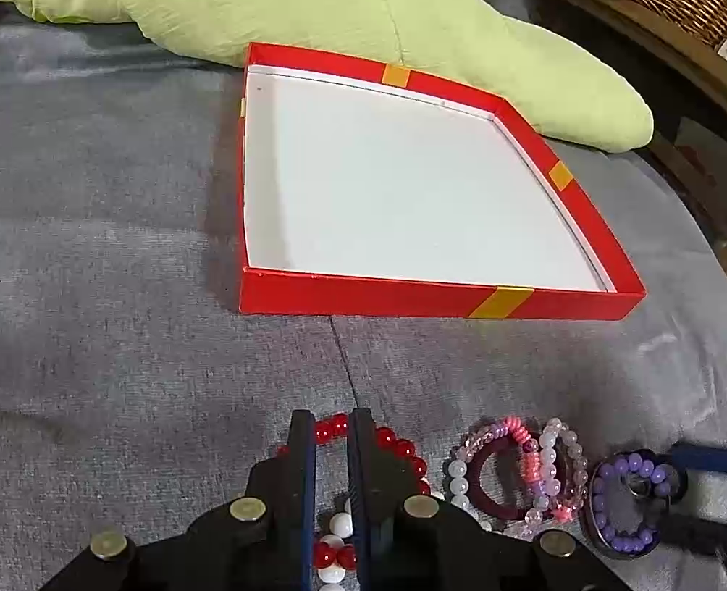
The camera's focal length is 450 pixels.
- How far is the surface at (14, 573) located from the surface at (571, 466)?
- ~24.3 cm
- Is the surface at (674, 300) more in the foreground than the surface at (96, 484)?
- no
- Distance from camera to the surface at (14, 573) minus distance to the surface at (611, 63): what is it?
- Depth difference is -79.9 cm.
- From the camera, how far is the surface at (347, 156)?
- Around 29.5 cm.
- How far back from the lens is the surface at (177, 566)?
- 6.0 cm.
